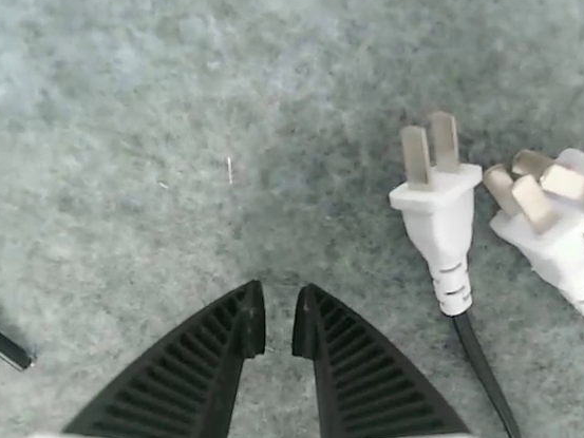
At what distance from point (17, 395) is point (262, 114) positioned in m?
0.104

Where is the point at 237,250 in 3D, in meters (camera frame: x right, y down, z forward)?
(-0.015, 0.009, 0.132)

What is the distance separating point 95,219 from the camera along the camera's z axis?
13.0 cm

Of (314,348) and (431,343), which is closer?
(314,348)

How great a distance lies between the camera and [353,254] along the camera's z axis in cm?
13.2

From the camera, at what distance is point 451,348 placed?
0.137 metres

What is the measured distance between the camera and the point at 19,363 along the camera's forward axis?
132 mm

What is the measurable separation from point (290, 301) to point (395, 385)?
4.9cm

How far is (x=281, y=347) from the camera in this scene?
135 mm

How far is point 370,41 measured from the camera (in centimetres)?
12.4

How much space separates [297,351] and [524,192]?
6.7 centimetres

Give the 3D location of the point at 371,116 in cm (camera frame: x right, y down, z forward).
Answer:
(2.1, -2.7, 12.7)

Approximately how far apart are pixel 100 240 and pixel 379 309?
79 mm

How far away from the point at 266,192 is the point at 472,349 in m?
0.073

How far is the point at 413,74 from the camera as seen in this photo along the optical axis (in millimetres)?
126

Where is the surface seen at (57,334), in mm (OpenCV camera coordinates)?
(-65, 32, 134)

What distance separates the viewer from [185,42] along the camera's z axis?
123mm

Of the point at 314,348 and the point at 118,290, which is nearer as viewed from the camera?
the point at 314,348

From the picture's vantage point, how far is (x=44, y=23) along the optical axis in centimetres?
12.2

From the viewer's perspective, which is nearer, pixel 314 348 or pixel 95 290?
pixel 314 348

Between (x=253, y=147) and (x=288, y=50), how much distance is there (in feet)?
0.087
